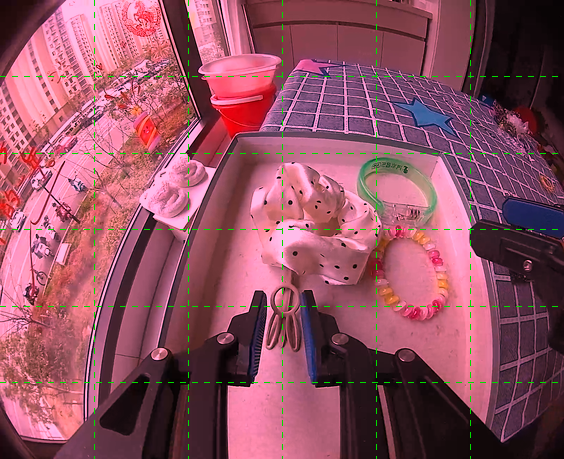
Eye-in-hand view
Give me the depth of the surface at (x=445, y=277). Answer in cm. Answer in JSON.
{"estimate_cm": 13.3}
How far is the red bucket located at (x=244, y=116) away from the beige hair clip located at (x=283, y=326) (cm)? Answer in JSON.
{"estimate_cm": 104.4}
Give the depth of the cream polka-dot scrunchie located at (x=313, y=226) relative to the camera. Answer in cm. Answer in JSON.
{"estimate_cm": 11.7}
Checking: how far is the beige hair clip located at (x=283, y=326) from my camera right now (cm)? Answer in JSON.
{"estimate_cm": 13.0}
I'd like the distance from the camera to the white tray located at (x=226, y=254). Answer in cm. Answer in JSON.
{"estimate_cm": 16.3}
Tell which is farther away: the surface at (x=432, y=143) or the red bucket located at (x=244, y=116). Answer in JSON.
{"estimate": "red bucket located at (x=244, y=116)"}
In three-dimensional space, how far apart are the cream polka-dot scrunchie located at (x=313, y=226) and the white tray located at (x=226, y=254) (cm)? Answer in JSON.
{"estimate_cm": 7.8}
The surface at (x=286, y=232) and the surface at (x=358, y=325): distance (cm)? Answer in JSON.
{"estimate_cm": 7.7}
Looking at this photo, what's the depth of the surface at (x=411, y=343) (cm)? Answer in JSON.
{"estimate_cm": 11.7}
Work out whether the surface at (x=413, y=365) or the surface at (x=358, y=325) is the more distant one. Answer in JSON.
{"estimate": "surface at (x=358, y=325)"}
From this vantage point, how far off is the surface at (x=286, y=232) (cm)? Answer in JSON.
{"estimate_cm": 10.8}
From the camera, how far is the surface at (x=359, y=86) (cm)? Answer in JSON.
{"estimate_cm": 32.5}
